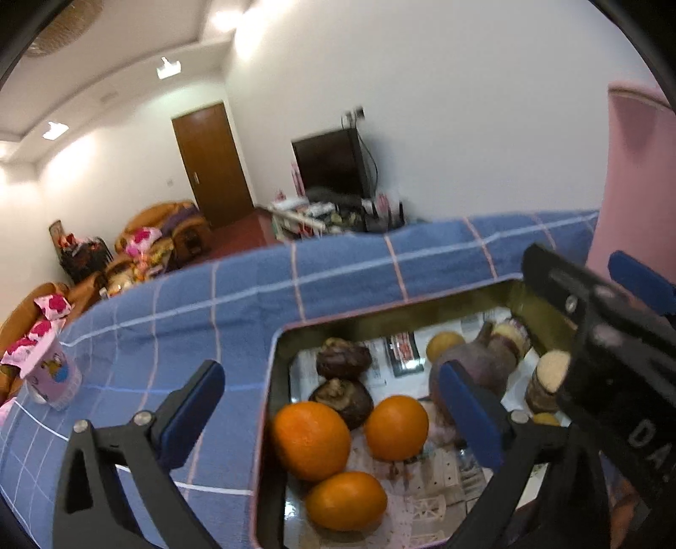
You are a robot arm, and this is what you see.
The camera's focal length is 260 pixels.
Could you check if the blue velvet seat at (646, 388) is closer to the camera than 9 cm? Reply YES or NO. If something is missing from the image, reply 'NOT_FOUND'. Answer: NOT_FOUND
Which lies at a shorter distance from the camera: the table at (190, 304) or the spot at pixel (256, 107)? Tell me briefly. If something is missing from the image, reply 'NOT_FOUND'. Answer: The table at (190, 304), by the look of it.
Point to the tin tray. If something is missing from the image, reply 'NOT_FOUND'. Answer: (275, 380)
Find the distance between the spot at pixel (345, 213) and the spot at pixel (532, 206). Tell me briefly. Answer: About 101.5 cm.
